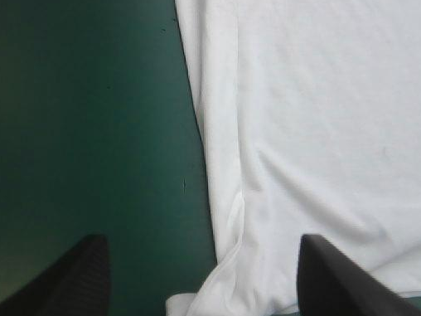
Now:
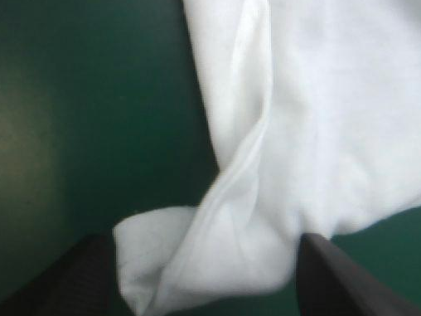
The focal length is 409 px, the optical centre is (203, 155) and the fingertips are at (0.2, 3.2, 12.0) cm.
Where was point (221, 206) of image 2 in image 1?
[217, 281]
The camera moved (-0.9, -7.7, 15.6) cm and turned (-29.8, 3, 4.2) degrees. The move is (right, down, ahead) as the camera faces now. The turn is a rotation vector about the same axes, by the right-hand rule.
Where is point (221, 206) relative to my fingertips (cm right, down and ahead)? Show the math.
Same point in image 1: (217, 281)
Lens distortion: small
With the camera's turn undone = (217, 281) rotated by (29.8, -3, -4.2) degrees = (196, 63)
Parallax in y = 63 − 206 = -143 px
Pixels from centre = 63 − 155 = -92 px
Depth = (focal length × move down − pixels from centre × move ahead) ÷ parallax = (409 × (-7.7) − (-92) × 15.6) ÷ (-143) = (-3149.3 − (-1435.2)) ÷ (-143) = -1714.1 ÷ (-143) = 12.0 cm
Right of the camera = (x − centre x) × depth ÷ focal length = (221 − 203) × 12.0 ÷ 409 = 0.5 cm
Down from the camera = (y − centre y) × depth ÷ focal length = (206 − 155) × 12.0 ÷ 409 = 1.5 cm
Offset = (right, down, depth) − fingertips = (0.5, 1.5, 12.0) − (0.2, 3.2, 12.0) = (0.3, -1.7, 0.0) cm
Between the fingers? maybe
